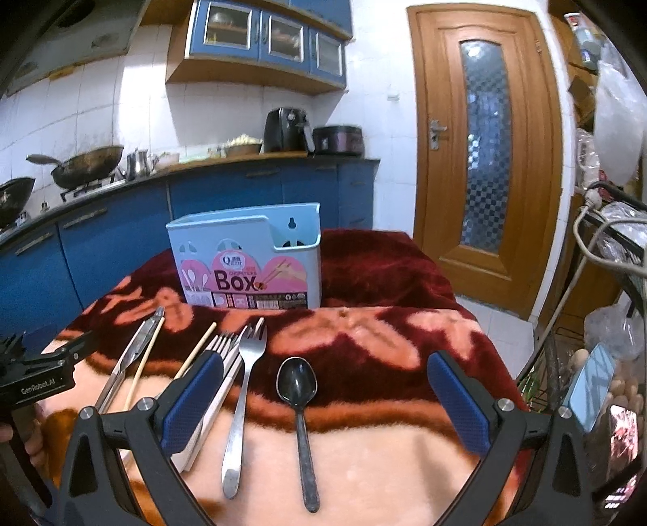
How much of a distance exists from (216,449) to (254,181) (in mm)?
888

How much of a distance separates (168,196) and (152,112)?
66.8 centimetres

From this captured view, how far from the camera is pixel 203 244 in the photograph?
0.845ft

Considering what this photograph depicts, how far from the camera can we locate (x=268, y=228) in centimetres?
24.6

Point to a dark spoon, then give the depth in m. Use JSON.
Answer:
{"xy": [297, 389], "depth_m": 0.167}

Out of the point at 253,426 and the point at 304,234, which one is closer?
the point at 253,426

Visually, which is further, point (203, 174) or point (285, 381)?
point (203, 174)

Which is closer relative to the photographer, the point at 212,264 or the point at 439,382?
the point at 439,382

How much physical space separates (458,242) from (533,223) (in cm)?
49.0

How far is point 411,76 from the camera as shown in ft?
3.354

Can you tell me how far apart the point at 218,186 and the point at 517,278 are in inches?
60.51

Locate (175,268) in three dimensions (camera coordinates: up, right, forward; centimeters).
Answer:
(2.3, -27.3, 39.8)

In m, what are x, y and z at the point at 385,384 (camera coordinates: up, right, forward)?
(-0.081, 0.048, 0.179)

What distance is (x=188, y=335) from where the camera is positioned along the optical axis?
231mm

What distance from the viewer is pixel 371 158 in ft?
4.434

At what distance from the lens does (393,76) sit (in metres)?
1.088

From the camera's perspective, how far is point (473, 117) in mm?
938

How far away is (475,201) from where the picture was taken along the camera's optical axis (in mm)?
1141

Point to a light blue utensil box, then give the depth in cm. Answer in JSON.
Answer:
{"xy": [247, 259], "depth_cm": 25.9}
